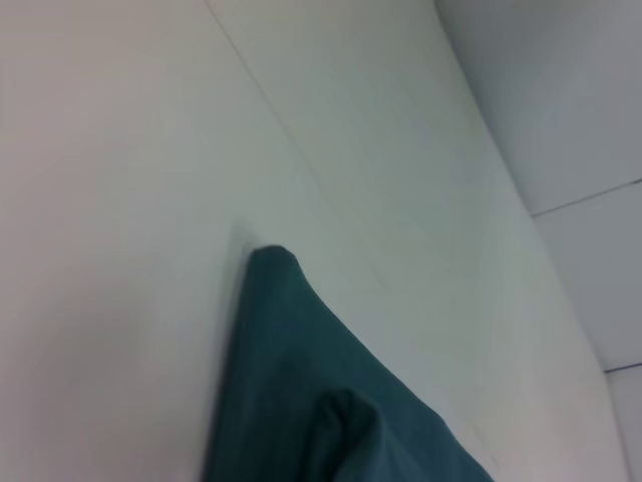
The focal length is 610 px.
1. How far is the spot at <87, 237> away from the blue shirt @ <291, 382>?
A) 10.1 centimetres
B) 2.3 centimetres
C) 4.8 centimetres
A)
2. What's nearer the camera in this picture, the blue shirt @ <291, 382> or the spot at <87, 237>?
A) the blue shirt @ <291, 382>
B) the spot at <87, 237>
B)
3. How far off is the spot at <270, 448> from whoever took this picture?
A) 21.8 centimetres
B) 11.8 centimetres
A)
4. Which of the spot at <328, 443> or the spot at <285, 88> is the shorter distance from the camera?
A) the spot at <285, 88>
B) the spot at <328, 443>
B)
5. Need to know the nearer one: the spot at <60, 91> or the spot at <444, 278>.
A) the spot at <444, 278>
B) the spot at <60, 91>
B)
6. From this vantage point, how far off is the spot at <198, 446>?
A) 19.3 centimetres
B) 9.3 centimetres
A)
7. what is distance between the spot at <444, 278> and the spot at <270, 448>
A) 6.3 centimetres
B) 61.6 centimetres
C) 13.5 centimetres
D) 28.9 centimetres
D)
